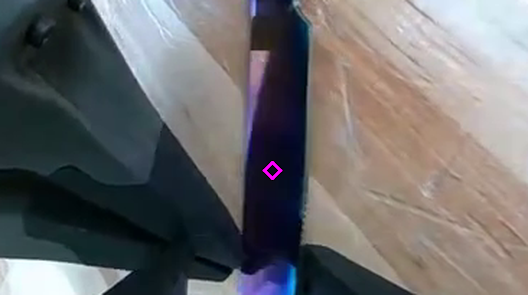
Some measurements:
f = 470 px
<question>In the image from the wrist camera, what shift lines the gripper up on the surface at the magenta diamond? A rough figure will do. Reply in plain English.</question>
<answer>0 in right and 1 in up.</answer>
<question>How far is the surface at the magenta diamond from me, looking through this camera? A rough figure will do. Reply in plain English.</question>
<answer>Somewhere near 4 in.</answer>
